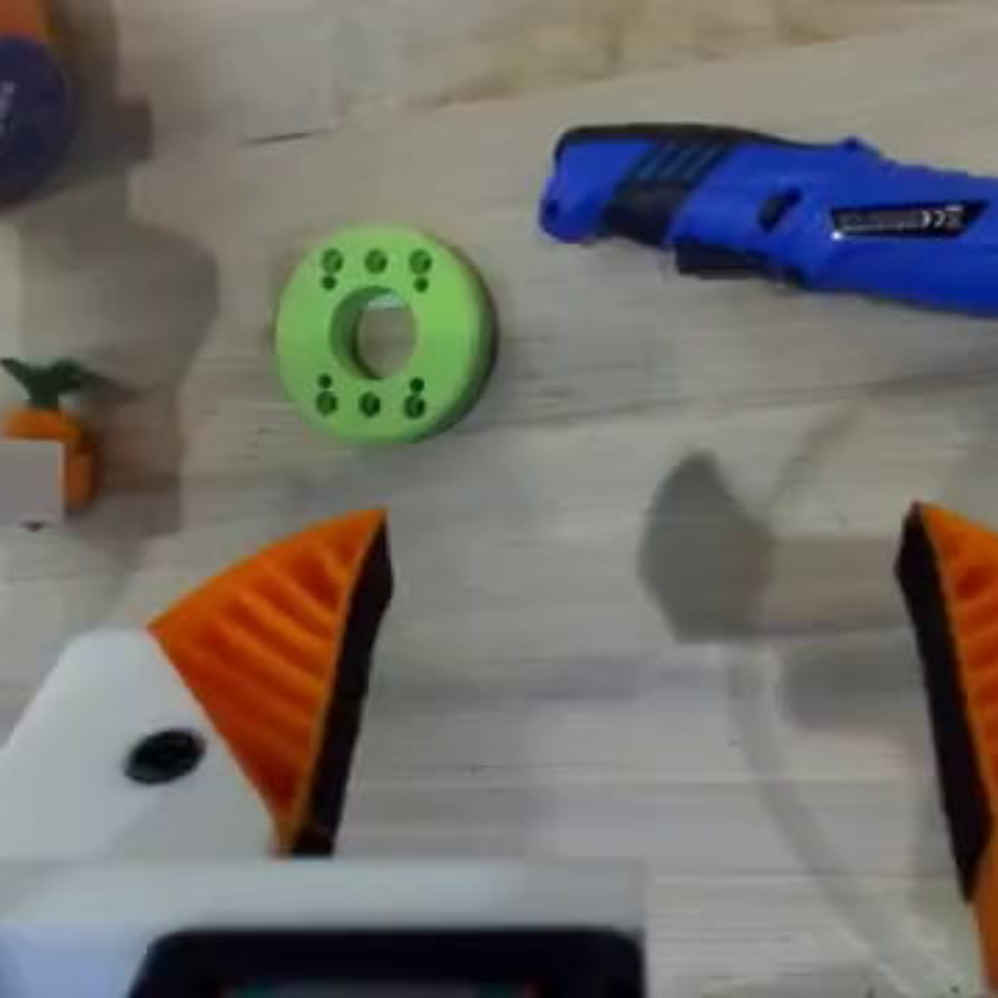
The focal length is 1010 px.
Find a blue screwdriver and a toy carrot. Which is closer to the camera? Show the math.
Blue screwdriver: at (813, 217), depth ≈ 34.6 cm
Toy carrot: at (54, 378), depth ≈ 43.8 cm
Comparison: 34.6 < 43.8
Closer: blue screwdriver
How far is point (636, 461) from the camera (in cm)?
40.3
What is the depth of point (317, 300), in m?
0.408
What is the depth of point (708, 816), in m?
0.399
